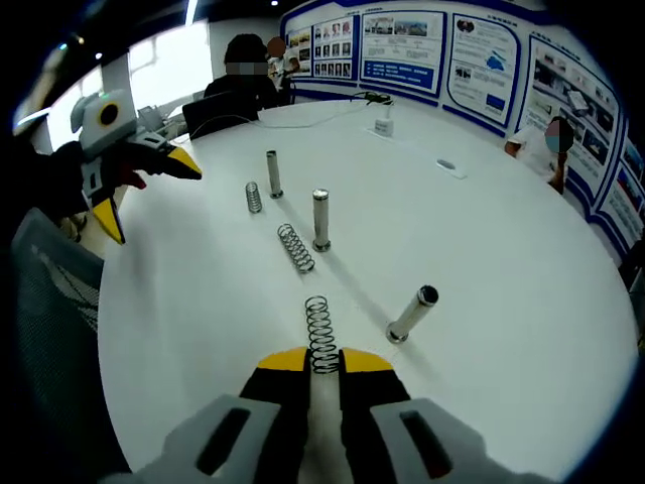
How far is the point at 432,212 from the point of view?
23.6cm

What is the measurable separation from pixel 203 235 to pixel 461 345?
266 millimetres

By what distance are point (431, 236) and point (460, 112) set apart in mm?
2139

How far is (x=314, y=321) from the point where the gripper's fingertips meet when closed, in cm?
2.6

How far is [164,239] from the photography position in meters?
0.201

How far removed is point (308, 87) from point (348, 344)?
4318 millimetres

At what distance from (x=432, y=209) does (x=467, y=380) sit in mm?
200

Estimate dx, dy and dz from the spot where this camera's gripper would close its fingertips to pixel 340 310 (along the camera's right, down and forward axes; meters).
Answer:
(0.006, -0.017, 0.027)

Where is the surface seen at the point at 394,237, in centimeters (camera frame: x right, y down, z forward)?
(6.8, -1.2, 20.4)

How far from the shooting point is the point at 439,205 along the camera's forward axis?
248mm

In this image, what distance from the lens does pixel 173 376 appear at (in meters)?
0.106

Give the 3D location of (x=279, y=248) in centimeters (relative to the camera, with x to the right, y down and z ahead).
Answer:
(-4.3, -0.1, 19.2)

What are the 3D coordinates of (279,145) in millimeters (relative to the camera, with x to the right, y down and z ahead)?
(-91, -203, 375)

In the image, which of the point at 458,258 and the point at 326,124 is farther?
the point at 326,124

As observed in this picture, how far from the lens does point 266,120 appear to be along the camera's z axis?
0.543 m

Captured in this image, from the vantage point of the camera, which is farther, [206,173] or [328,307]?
[206,173]

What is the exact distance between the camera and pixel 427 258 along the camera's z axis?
0.186 metres

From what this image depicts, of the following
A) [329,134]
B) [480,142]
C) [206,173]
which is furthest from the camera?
[480,142]

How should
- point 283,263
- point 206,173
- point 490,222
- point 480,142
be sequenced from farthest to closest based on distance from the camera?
point 480,142 → point 206,173 → point 490,222 → point 283,263

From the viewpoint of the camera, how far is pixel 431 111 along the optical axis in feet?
5.540

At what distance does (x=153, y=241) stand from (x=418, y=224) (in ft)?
1.037

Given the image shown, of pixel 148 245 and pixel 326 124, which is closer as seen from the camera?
pixel 148 245

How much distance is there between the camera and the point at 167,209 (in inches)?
9.56

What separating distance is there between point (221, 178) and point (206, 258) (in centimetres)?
16.6

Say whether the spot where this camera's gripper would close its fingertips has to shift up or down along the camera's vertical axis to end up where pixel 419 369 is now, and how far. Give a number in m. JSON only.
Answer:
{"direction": "down", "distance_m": 0.021}

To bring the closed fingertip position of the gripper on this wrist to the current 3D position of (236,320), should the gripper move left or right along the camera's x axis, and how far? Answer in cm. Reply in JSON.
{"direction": "left", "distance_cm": 7.1}

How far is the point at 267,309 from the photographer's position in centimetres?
15.2
